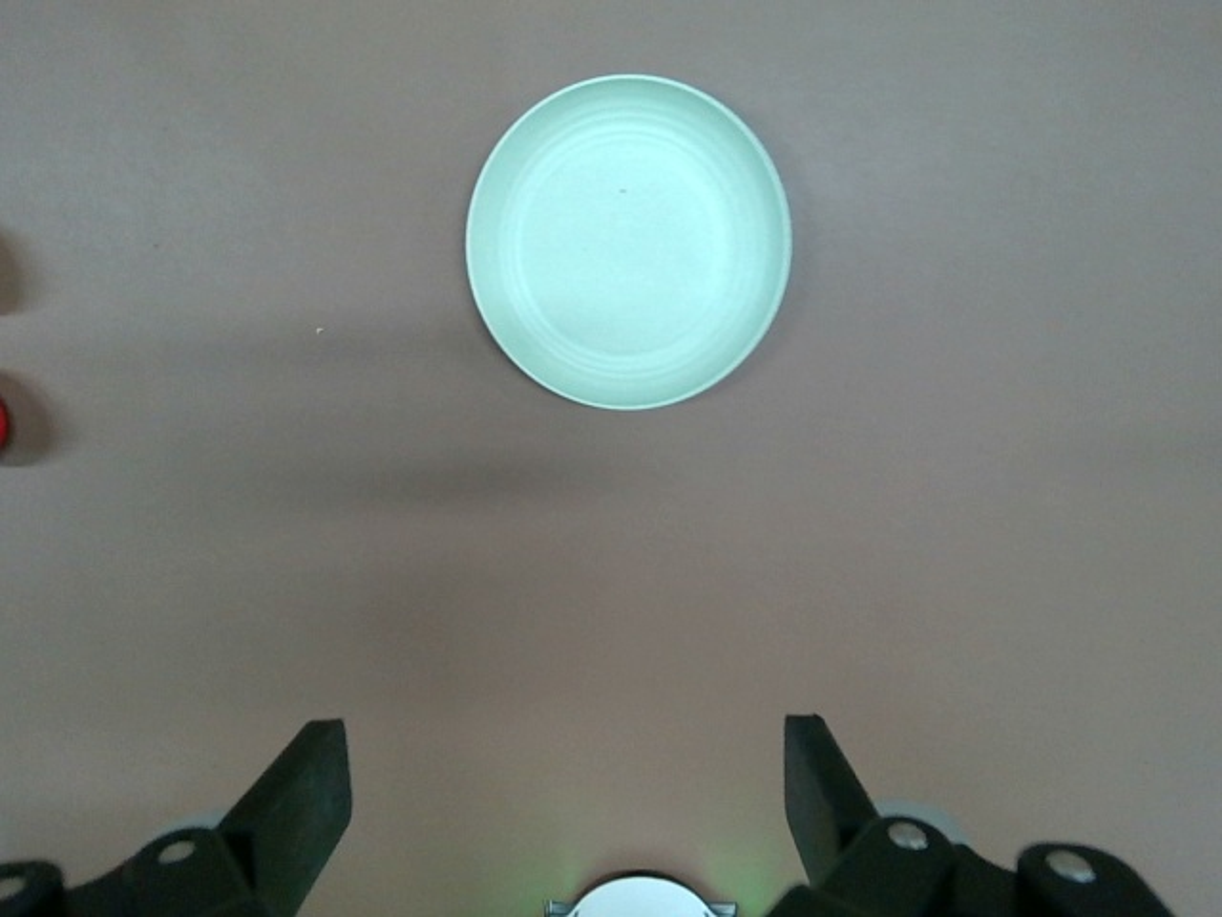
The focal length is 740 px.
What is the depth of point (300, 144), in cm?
52.0
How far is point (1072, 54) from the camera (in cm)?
49.2
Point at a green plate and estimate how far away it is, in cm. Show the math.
Position in the image: (631, 247)
Endpoints: (628, 75), (628, 407)
Size in pixels = 407 − 75 = 332 px
Real size ≈ 22.7 cm
Distance = focal length × real size / size in pixels = 740 × 22.7 / 332 = 50.6 cm
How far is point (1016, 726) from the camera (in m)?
0.64
